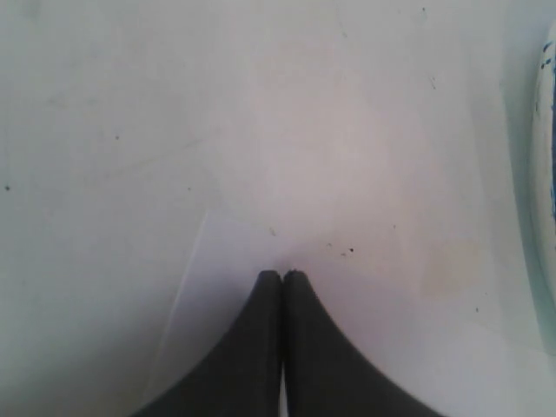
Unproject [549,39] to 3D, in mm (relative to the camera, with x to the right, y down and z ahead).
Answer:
(139, -76, 220)

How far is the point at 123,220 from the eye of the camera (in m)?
0.10

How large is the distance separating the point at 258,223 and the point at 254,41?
0.06 m

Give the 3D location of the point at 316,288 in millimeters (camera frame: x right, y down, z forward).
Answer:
(13, 33, 140)

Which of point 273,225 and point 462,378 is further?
point 462,378

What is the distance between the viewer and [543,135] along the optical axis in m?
0.22

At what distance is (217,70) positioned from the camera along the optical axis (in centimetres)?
12.7

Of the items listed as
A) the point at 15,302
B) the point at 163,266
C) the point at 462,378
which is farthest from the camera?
the point at 462,378

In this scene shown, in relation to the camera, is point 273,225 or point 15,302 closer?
point 15,302

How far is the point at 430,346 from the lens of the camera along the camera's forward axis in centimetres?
17.3

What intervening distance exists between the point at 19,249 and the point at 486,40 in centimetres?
23.7

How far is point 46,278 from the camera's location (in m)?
0.09

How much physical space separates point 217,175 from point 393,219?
79 mm

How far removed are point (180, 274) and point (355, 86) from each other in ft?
0.32

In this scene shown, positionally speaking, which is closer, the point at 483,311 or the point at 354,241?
the point at 354,241

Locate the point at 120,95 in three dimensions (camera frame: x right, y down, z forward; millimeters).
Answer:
(-39, -23, 108)

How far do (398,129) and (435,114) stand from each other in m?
0.03

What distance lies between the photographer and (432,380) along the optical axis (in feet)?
0.56

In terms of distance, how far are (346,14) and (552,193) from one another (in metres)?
0.14

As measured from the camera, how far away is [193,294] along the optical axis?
4.47 inches

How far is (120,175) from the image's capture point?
106mm

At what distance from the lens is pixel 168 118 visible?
115mm

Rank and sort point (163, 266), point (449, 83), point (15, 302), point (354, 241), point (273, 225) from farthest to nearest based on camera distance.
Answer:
point (449, 83) > point (354, 241) > point (273, 225) > point (163, 266) > point (15, 302)
